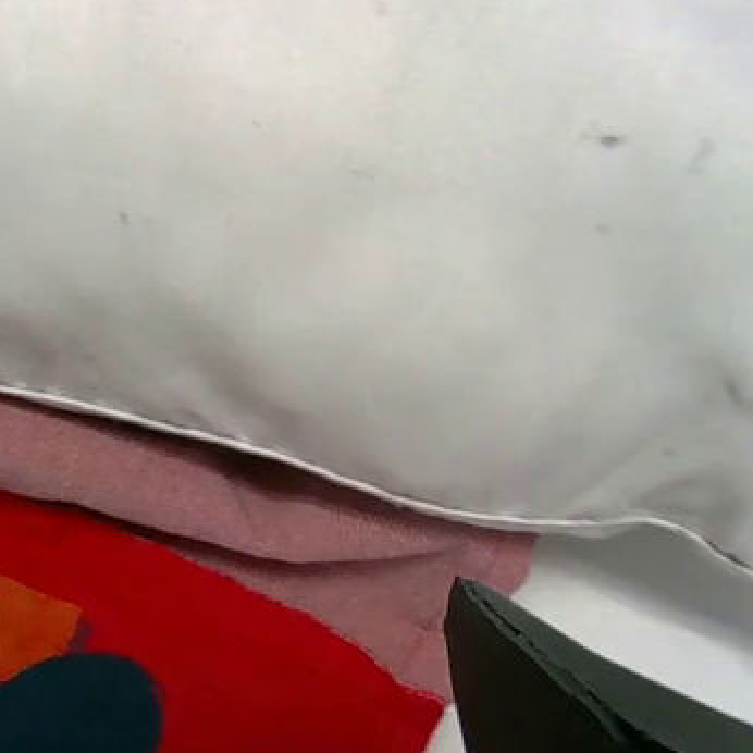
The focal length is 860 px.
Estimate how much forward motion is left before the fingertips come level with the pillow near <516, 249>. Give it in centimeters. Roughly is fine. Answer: 10
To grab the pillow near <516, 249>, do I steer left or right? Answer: right
